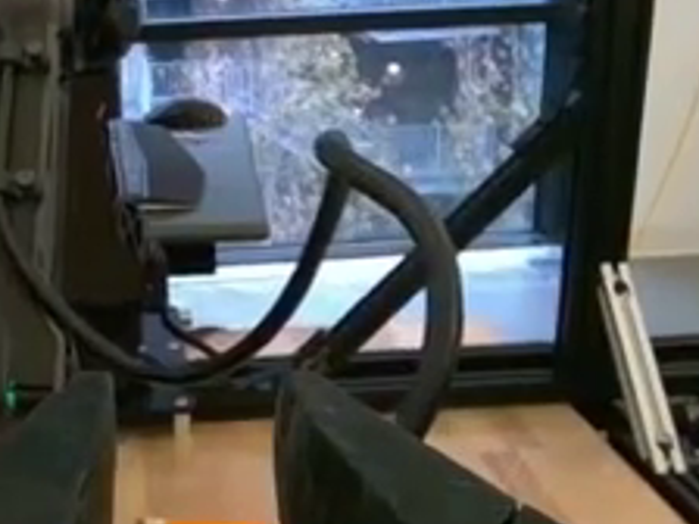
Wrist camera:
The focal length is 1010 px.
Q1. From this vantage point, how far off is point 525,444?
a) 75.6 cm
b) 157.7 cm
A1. a

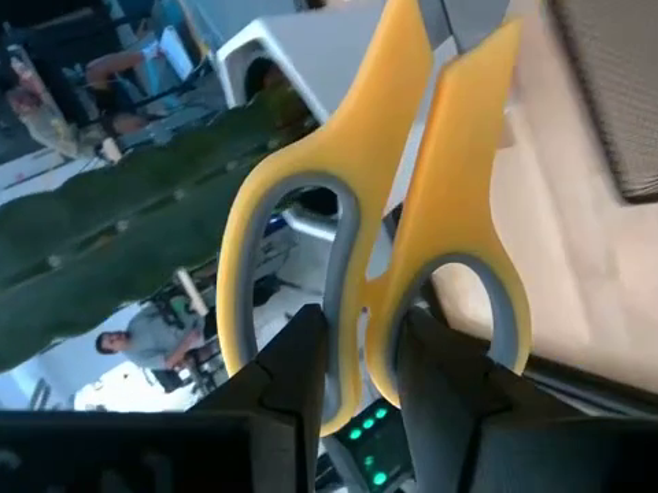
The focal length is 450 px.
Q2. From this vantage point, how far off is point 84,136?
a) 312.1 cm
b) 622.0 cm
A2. a

